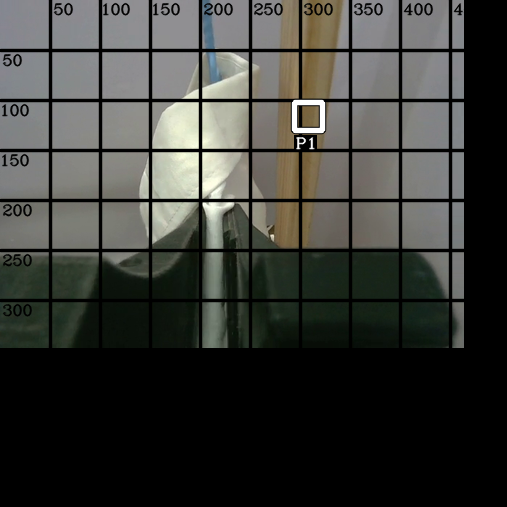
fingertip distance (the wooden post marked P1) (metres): 0.073
